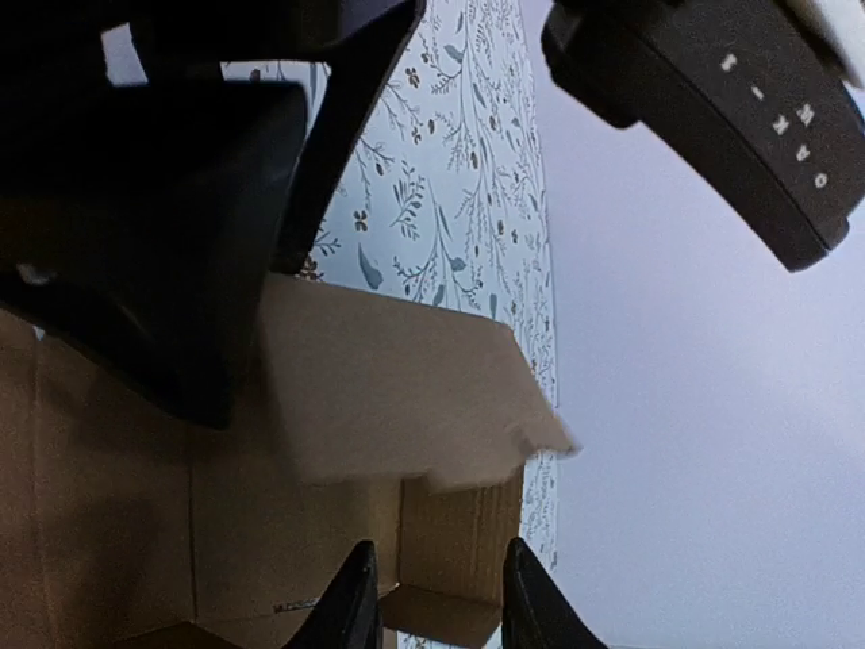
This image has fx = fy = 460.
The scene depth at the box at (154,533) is 13.1 cm.
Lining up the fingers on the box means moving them 10.0 cm left and 3.6 cm down.
